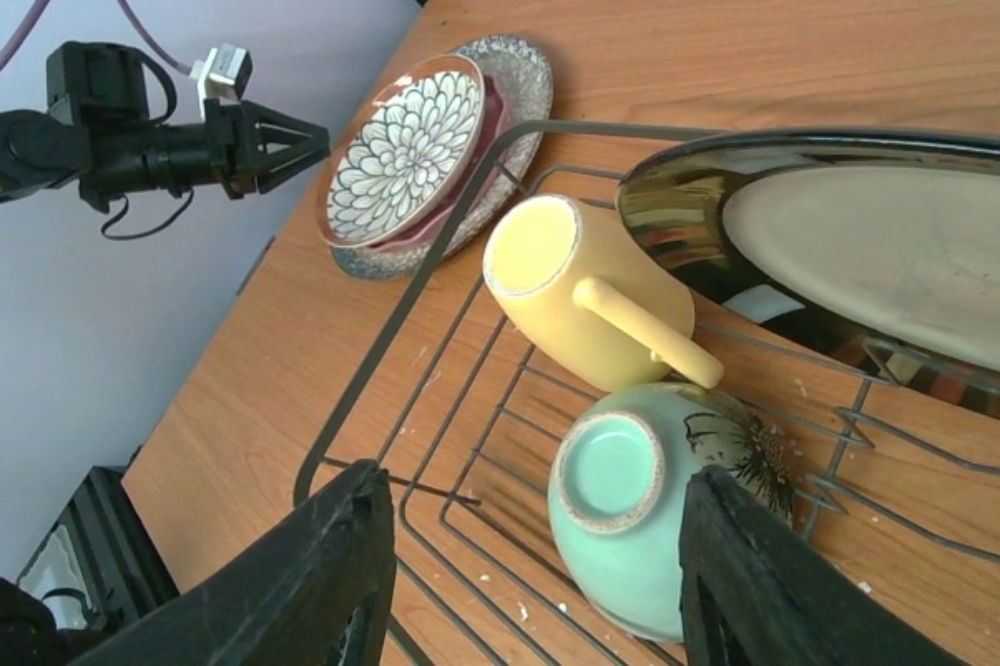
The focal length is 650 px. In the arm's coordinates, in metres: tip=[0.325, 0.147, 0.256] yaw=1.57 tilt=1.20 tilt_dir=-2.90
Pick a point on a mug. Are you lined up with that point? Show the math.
Mug: pixel (567, 274)
Where the gripper would land, going straight down: (874, 653)
Error right in the picture ≈ -0.066 m
Error up in the picture ≈ 0.142 m
Picture right, in the arm's axes = (cos(yaw), sin(yaw)) = (cos(1.57), sin(1.57)) = (0.001, 1.000)
Picture up, in the arm's axes = (-sin(yaw), cos(yaw)) = (-1.000, 0.001)
Move = error right · picture right + error up · picture up = -0.066 · (0.001, 1.000) + 0.142 · (-1.000, 0.001) = (-0.142, -0.066) m
New position = tip + move = (0.325, 0.147) + (-0.142, -0.066) = (0.183, 0.081) m
Distance to move = √((-0.142)² + (-0.066)²) = 0.157 m
Lined up (within 0.02 m)? 0.157 ≥ 0.02, so no
